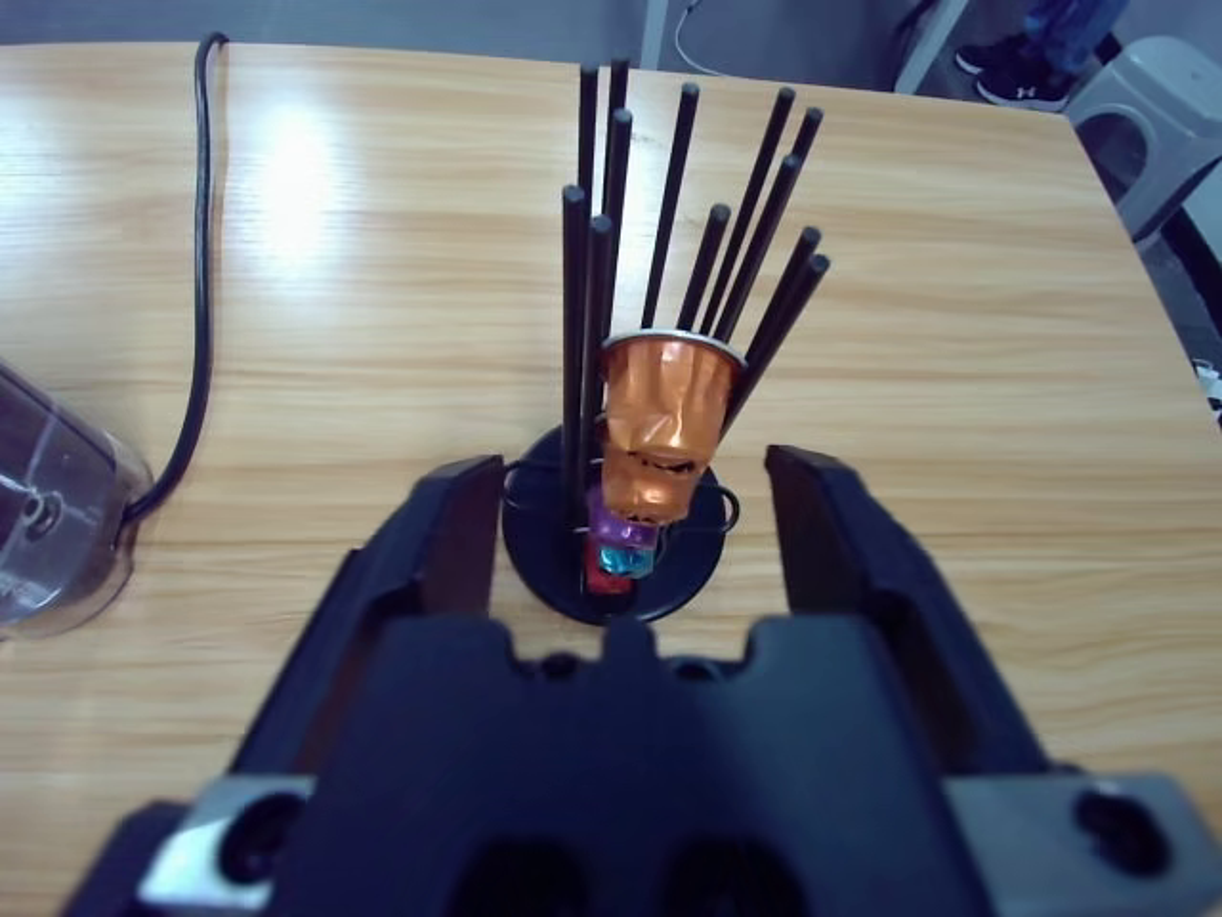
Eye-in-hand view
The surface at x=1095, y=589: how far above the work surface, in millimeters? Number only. 0
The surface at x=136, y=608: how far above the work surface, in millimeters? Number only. 0
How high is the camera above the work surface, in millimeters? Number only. 270
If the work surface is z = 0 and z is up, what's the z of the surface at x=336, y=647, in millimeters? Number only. 198
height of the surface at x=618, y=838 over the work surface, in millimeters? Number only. 222
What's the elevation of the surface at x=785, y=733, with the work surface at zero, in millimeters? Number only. 219
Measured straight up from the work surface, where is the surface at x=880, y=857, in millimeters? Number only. 225
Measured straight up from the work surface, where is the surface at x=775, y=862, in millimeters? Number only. 224
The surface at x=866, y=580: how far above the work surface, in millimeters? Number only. 199
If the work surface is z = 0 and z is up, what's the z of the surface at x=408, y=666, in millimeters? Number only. 210
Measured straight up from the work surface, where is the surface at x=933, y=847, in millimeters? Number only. 226
